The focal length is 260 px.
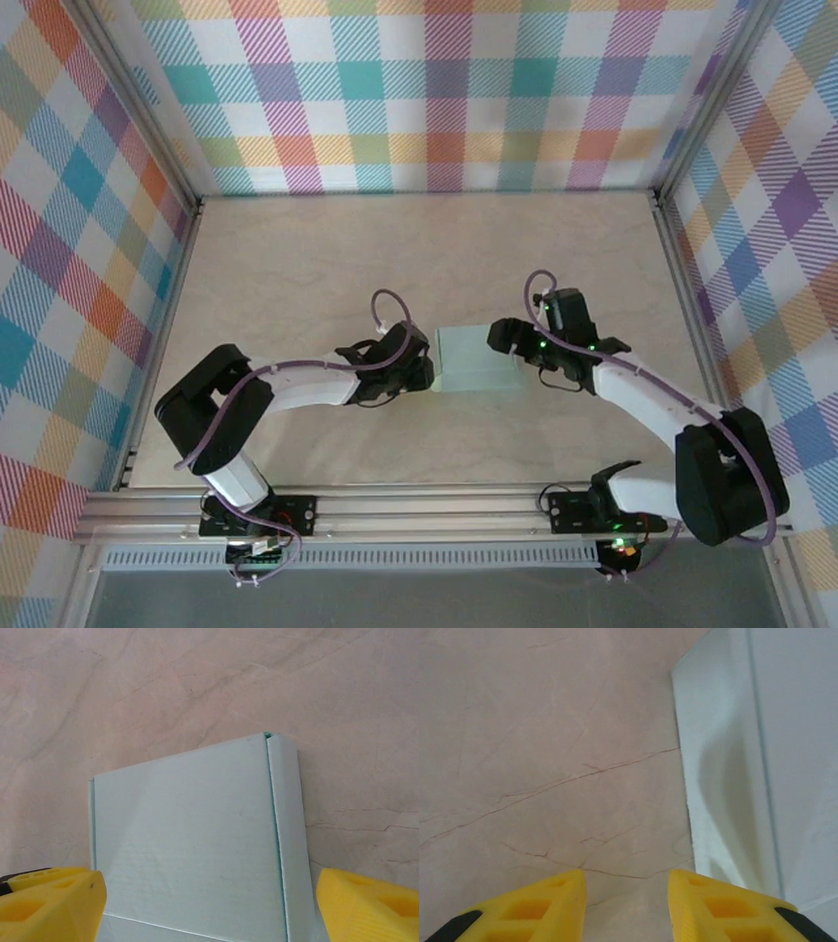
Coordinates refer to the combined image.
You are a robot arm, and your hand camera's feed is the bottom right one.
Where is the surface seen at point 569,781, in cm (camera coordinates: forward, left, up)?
(10.1, 2.2, 0.2)

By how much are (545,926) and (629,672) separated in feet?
0.328

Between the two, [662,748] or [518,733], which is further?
[662,748]

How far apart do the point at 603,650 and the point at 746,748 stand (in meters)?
0.070

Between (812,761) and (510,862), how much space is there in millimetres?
113

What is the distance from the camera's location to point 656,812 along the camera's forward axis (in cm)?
11.5

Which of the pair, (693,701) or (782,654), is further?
(693,701)

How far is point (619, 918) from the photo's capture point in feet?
0.353

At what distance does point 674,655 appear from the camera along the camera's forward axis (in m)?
0.120

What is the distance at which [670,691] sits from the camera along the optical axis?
11.8 cm

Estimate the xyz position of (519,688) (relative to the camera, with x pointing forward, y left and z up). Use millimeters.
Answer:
(96, 40, 37)

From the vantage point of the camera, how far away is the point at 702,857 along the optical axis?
114 millimetres

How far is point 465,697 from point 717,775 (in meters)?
0.095

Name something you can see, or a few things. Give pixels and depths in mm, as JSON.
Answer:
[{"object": "paper box", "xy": [759, 759], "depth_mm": 80}]

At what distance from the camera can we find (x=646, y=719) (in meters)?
0.114

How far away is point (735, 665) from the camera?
8.2cm

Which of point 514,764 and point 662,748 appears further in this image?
point 662,748

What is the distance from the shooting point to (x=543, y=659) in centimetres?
9.9
